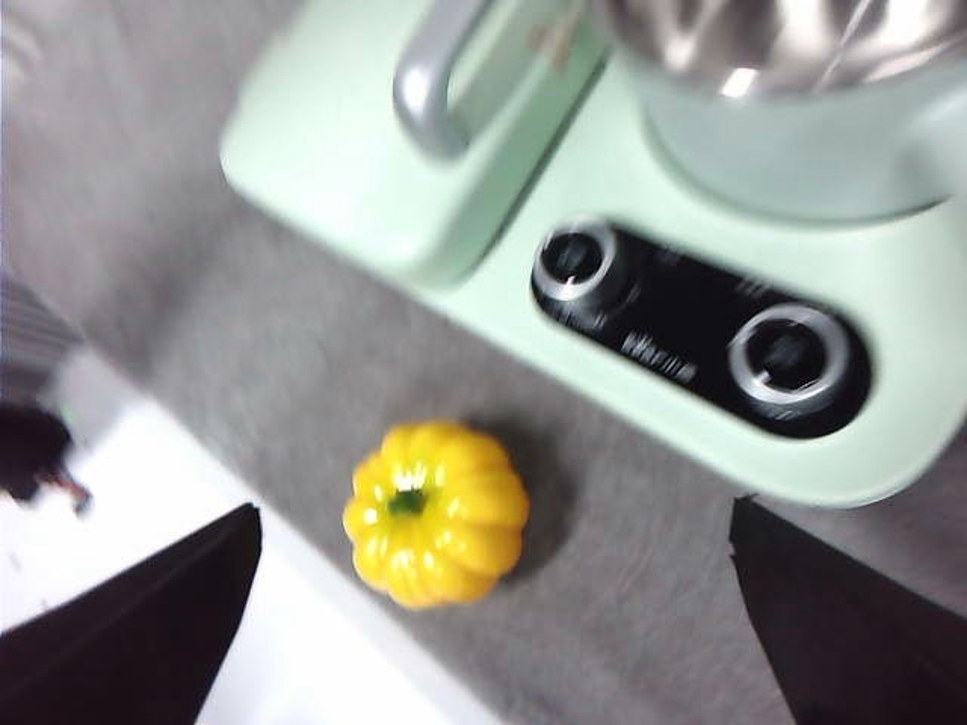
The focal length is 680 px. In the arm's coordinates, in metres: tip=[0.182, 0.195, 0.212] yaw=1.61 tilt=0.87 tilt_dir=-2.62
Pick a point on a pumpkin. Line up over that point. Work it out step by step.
Pumpkin: at (434, 517)
Going straight down, the gripper lands at: (718, 584)
Offset right in the picture ~ -0.100 m
Offset up in the picture ~ 0.025 m
Picture right, in the arm's axes = (cos(yaw), sin(yaw)) = (cos(1.61), sin(1.61)) = (-0.039, 0.999)
Picture up, in the arm's axes = (-sin(yaw), cos(yaw)) = (-0.999, -0.039)
Move = offset right * picture right + offset up * picture up = -0.100 * (-0.039, 0.999) + 0.025 * (-0.999, -0.039) = (-0.021, -0.101) m
Target = tip + move = (0.182, 0.195) + (-0.021, -0.101) = (0.161, 0.094) m
Length of the move = sqrt((-0.021)**2 + (-0.101)**2) = 0.103 m
Lined up before moving (within 0.02 m)? 0.103 >= 0.02, so no
